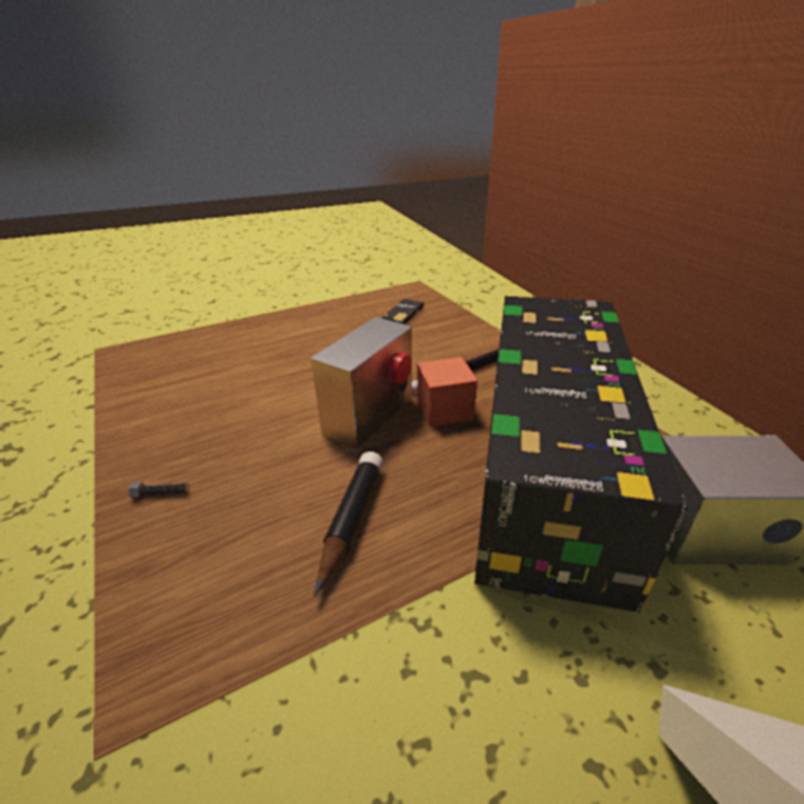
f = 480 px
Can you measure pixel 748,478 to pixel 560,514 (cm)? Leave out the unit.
10.7
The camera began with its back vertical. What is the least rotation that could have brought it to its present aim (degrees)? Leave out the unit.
34
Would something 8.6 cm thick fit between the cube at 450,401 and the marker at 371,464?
no
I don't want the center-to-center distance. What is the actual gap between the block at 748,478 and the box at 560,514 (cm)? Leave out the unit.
1.3
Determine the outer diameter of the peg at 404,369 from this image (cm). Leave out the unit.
2.1
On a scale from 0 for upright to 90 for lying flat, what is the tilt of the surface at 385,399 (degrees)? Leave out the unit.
0
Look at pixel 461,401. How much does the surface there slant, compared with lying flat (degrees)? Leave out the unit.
90
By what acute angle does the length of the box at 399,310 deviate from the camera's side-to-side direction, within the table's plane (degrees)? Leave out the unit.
65
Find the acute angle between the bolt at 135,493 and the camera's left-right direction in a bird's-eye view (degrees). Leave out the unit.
4
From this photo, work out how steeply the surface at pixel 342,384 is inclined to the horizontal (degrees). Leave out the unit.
90
